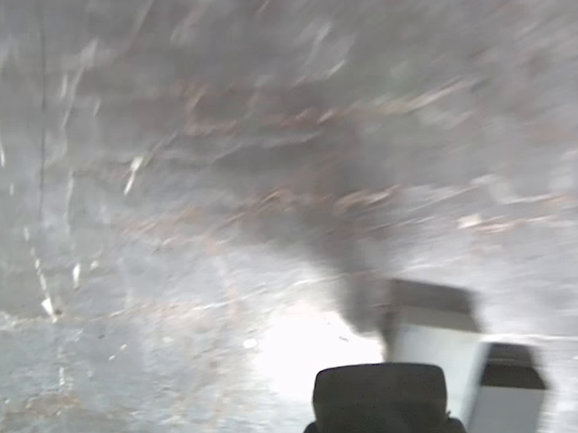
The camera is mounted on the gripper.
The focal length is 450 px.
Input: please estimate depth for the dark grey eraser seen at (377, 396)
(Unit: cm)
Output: 8.0 cm
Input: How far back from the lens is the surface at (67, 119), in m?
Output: 0.119 m
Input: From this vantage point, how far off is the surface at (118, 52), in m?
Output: 0.113 m
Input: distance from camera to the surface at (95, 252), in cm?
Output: 13.0 cm
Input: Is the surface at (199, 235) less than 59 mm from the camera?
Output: No
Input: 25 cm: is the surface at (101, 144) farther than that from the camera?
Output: No
